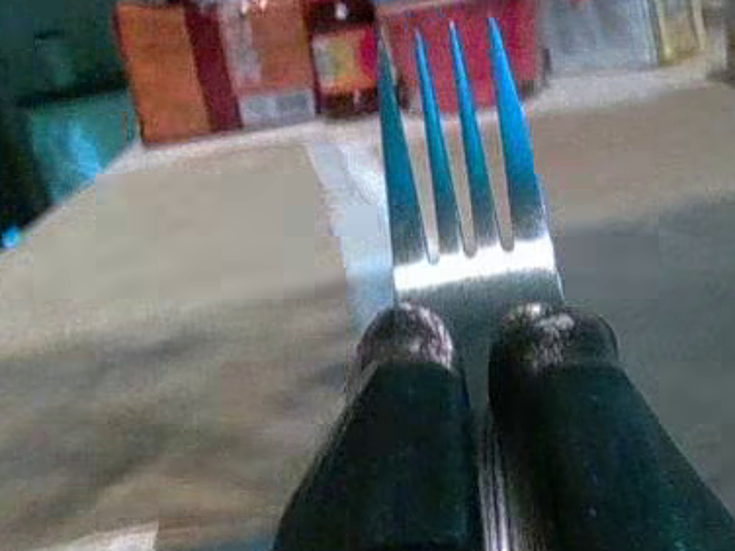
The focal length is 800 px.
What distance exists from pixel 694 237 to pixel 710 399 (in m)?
0.075

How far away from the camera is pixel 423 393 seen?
0.076m

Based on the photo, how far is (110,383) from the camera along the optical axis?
28.4 centimetres

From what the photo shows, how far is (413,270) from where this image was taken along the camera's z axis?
114 mm

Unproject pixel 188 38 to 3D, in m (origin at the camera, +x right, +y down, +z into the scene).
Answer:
(-0.145, -0.194, 0.661)

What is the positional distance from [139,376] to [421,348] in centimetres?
21.4

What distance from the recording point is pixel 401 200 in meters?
0.123

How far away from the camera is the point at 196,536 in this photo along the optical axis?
305 mm

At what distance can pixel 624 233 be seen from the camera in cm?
29.1

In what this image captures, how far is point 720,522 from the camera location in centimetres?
6.2

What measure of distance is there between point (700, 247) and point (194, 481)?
0.208 meters

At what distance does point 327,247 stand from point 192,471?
9.6 cm

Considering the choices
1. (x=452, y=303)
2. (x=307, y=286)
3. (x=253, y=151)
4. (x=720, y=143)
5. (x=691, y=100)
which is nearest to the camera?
(x=452, y=303)

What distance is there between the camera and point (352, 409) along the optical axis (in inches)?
3.06

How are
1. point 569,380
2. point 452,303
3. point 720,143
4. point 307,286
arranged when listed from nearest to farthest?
point 569,380 → point 452,303 → point 307,286 → point 720,143

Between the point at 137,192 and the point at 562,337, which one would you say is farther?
the point at 137,192

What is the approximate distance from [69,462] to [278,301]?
9.5cm

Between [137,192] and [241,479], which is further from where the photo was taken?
[137,192]

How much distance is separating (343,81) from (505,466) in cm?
58.1

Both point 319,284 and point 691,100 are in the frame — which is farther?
point 691,100

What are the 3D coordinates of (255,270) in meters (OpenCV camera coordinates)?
(-0.040, -0.002, 0.293)

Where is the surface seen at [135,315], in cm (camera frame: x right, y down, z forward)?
(-8.0, 1.4, 28.3)

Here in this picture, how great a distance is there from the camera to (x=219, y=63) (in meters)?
0.668
